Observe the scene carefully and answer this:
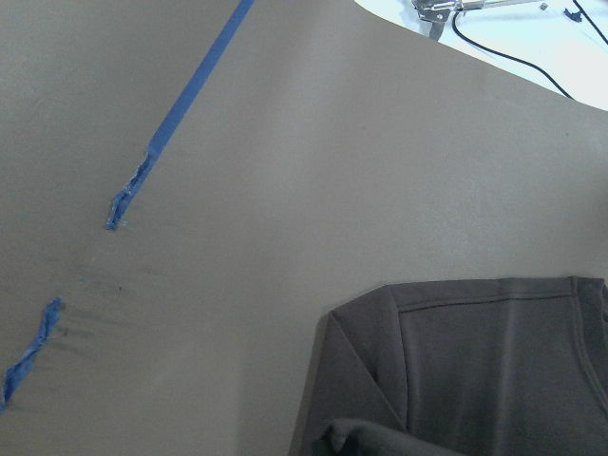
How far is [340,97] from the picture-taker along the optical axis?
1.081 feet

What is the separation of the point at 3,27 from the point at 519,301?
392mm

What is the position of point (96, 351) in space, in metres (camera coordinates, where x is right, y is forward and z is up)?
(-0.109, 0.230, -0.063)

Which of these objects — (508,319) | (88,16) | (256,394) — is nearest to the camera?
(256,394)

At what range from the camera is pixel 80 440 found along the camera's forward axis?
0.701 feet

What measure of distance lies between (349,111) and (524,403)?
224 millimetres

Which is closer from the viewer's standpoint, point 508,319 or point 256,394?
point 256,394

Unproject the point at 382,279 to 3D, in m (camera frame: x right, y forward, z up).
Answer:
(0.049, 0.279, -0.031)

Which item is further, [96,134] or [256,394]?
[96,134]

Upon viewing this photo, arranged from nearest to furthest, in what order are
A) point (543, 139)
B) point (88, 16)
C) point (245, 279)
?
1. point (245, 279)
2. point (88, 16)
3. point (543, 139)

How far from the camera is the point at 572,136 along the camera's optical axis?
362 mm

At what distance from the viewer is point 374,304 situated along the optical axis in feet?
0.89

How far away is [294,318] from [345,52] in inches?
8.45

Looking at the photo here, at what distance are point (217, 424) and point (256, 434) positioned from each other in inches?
0.84

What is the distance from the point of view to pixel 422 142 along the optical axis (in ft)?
1.08

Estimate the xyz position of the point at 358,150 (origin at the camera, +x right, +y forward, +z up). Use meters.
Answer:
(0.038, 0.314, 0.057)

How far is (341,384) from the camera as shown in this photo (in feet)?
0.81

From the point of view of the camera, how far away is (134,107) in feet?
0.96

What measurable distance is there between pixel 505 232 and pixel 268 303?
0.579 ft

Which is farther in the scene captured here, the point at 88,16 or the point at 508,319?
the point at 88,16

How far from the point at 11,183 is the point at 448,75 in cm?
32.2

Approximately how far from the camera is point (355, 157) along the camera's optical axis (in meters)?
0.31

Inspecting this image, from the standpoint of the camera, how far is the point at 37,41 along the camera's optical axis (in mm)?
297
